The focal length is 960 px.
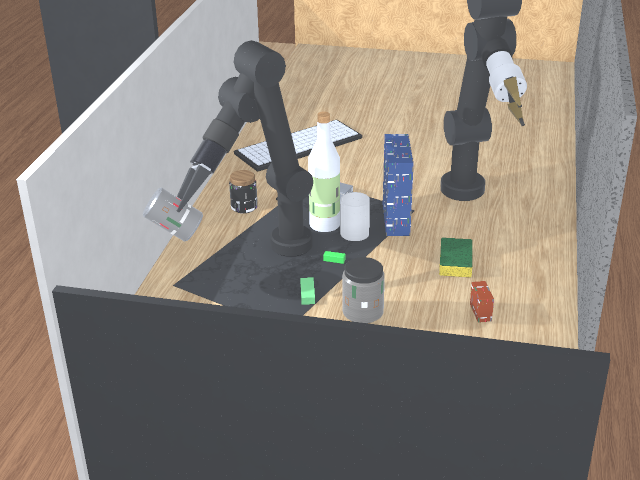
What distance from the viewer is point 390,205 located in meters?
2.30

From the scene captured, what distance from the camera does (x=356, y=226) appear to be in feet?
7.56

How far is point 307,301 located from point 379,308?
6.63 inches

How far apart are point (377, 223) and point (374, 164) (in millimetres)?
317

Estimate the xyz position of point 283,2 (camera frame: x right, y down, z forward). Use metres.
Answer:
(-0.224, -1.456, 5.857)

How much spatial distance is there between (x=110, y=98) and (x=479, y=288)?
98.0 cm

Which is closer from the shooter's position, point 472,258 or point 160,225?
point 160,225

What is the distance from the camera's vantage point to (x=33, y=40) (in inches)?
210.89

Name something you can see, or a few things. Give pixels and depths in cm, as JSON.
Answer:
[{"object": "can", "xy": [170, 216], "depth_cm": 201.8}]

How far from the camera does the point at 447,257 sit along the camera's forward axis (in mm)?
2201

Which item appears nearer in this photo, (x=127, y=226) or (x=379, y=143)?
(x=127, y=226)

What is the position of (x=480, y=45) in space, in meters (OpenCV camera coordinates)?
(0.370, -0.448, 2.201)

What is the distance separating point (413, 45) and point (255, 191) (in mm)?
1199

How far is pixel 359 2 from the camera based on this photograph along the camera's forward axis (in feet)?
10.91

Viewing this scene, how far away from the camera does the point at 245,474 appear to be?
1.93 metres

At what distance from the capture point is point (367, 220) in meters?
2.31

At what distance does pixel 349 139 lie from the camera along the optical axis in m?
2.77

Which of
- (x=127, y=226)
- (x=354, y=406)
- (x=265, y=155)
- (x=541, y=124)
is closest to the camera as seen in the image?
(x=354, y=406)
